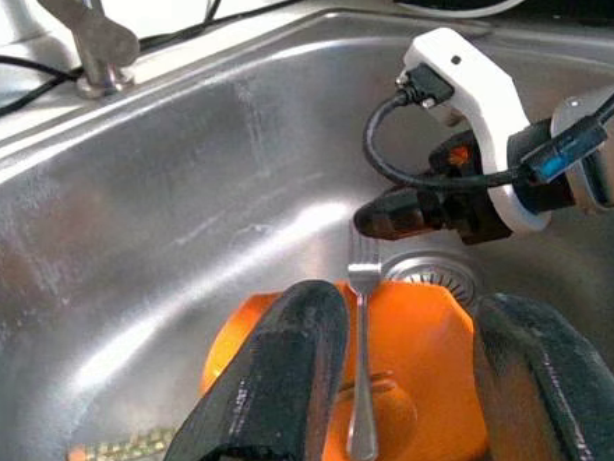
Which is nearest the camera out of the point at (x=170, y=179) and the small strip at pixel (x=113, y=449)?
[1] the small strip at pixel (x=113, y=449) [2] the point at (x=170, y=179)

[1]

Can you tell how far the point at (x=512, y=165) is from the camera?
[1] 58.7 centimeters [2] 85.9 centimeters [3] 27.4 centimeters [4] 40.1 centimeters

[3]

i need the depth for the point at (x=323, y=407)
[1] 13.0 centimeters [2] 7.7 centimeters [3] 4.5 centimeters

[2]

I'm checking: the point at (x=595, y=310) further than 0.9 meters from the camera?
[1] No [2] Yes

[1]

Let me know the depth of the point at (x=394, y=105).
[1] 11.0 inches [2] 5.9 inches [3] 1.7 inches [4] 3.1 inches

[1]

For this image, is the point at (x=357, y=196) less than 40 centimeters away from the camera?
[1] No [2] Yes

[1]

